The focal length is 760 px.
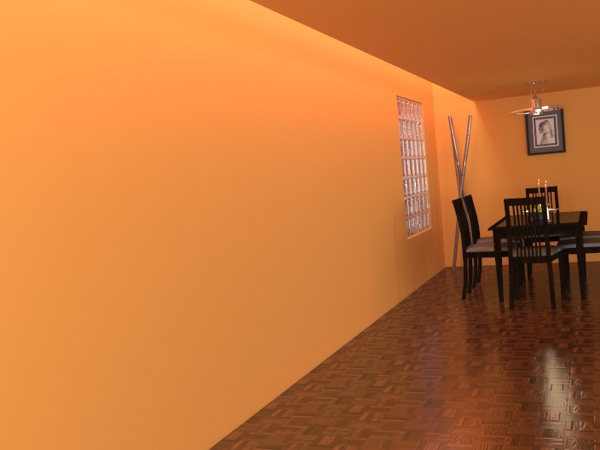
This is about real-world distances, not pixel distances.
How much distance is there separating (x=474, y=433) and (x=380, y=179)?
3.08 m

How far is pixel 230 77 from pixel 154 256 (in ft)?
3.55

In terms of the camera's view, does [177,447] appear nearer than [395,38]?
Yes

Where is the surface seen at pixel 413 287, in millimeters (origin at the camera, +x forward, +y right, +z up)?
(6708, 1000, -552)

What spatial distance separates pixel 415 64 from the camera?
473cm

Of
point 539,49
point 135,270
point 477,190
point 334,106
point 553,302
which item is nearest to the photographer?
point 135,270

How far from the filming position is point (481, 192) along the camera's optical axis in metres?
7.99

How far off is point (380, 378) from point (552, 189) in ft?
12.7

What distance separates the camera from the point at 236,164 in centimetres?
348

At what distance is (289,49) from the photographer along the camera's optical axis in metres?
4.20

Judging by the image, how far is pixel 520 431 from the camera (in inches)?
119

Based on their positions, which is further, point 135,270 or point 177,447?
point 177,447

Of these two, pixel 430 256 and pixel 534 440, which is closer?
pixel 534 440

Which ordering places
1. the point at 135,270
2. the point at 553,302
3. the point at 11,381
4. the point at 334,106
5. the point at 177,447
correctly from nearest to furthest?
the point at 11,381, the point at 135,270, the point at 177,447, the point at 334,106, the point at 553,302

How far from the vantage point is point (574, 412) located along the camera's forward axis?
126 inches

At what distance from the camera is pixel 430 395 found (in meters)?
3.59

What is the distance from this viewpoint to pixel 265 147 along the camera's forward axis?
12.5 ft

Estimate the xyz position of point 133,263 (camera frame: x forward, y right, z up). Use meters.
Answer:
(2.64, -0.59, -0.14)

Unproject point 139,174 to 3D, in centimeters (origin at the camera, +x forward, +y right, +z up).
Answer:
(271, -58, 18)

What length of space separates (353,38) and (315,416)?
70.1 inches

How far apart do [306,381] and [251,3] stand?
6.44 feet

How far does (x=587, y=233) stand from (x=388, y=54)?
119 inches

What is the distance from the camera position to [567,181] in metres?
7.69
